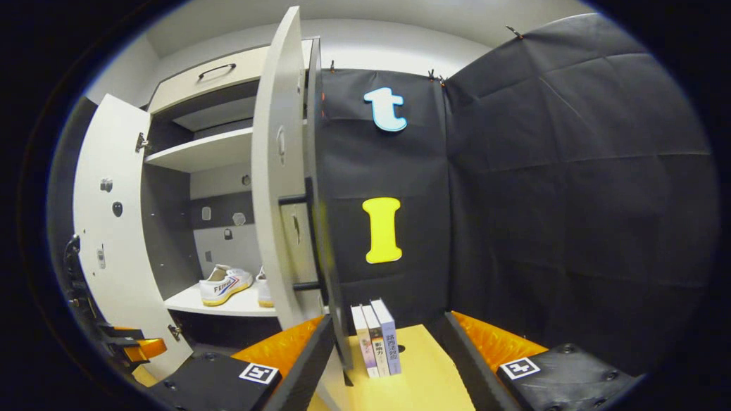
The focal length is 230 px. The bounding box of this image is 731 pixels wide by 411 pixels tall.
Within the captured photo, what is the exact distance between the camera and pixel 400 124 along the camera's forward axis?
0.958m

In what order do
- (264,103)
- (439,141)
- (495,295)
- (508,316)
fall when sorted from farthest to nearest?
(439,141) > (495,295) > (508,316) > (264,103)

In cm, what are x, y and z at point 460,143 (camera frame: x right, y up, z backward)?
(42.7, 32.5, -92.3)

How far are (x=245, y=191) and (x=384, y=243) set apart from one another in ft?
1.881

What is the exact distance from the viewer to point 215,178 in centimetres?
65.4

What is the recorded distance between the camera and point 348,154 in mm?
888

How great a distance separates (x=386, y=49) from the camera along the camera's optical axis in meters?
1.035

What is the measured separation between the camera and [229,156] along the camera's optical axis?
580 millimetres

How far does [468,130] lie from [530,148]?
341 mm

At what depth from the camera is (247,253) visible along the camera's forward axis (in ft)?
2.188

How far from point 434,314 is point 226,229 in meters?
1.000

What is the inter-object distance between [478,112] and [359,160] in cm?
57.0

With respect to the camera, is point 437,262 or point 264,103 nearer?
point 264,103

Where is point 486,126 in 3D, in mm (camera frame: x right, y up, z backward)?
(486, 377, -769)

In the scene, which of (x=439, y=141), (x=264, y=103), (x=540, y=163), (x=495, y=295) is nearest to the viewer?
(x=264, y=103)

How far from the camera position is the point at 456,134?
94.6 centimetres

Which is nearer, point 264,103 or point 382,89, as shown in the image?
point 264,103

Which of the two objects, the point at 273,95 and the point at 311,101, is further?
the point at 311,101

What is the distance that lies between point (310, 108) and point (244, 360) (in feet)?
1.507

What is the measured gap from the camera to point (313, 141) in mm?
410

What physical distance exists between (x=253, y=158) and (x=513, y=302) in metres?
0.913

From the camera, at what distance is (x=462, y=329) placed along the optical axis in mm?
101

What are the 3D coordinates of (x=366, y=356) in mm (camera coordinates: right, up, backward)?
(-8, -451, -468)
